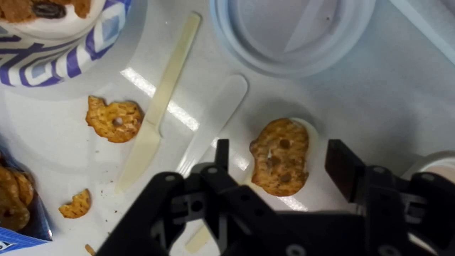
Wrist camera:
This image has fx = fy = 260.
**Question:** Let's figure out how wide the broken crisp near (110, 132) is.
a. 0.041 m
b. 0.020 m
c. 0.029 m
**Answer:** a. 0.041 m

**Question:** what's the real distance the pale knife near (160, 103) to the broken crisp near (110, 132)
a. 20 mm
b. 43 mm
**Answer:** b. 43 mm

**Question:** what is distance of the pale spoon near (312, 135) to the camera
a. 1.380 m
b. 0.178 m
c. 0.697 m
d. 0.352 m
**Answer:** b. 0.178 m

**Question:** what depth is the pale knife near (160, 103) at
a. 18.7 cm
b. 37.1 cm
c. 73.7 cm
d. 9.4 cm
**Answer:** a. 18.7 cm

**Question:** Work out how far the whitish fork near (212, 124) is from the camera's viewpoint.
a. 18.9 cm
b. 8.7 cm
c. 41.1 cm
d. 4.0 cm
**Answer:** a. 18.9 cm

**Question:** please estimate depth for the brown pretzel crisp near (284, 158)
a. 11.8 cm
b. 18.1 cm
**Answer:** b. 18.1 cm

